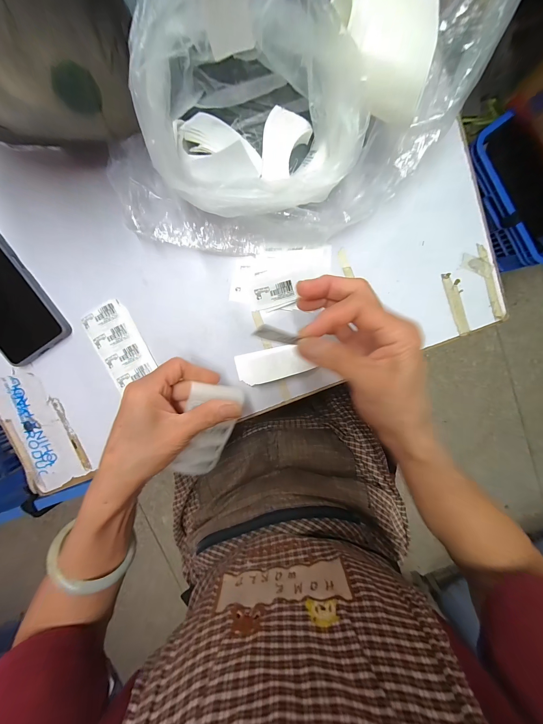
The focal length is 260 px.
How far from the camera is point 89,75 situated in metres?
0.180

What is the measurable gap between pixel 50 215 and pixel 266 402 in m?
0.322

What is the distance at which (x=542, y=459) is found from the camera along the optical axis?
114.9 centimetres

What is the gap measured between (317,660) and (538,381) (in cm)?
142.1

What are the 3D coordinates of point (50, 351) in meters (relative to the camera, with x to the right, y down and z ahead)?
(-0.258, -0.012, 0.304)

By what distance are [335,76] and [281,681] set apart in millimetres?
405

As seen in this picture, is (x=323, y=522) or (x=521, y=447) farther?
(x=521, y=447)

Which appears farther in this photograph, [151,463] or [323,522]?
[323,522]

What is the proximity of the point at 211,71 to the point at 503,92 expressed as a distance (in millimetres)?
1219

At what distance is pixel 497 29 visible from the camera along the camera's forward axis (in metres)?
0.202

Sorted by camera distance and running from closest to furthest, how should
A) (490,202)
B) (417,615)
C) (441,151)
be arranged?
(417,615) < (441,151) < (490,202)

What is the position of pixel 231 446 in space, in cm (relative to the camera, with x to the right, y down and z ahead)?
(-5.9, 12.5, 38.5)

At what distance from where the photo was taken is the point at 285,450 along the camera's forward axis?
394 millimetres

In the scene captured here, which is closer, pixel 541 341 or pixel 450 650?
pixel 450 650

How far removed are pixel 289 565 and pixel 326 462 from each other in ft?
0.488

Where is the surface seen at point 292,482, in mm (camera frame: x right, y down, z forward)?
(29, 165, 355)

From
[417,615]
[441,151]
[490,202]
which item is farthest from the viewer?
[490,202]

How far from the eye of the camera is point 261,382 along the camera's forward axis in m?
0.305

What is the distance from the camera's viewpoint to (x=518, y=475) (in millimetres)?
1164

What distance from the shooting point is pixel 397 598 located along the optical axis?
0.676ft

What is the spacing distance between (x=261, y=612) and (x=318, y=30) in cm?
42.3

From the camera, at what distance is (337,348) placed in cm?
18.3

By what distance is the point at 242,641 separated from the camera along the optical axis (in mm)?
178
